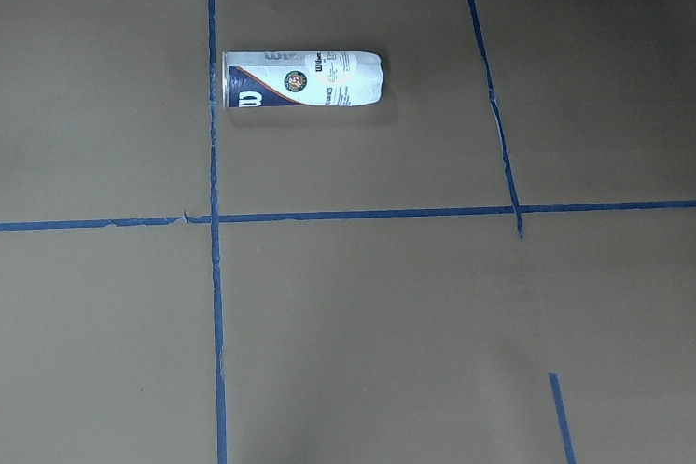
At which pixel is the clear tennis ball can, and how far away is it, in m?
(250, 79), 0.842 m
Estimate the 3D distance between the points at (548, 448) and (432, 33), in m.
0.569
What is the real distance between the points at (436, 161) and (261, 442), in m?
0.424
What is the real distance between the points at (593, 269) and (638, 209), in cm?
11.6
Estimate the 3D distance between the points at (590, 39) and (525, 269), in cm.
38.4
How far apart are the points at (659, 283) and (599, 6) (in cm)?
43.4
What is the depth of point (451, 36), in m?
0.966
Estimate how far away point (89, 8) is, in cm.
95.5
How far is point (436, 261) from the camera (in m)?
0.823
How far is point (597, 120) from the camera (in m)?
0.921
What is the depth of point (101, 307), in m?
0.781
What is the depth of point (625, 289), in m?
0.818
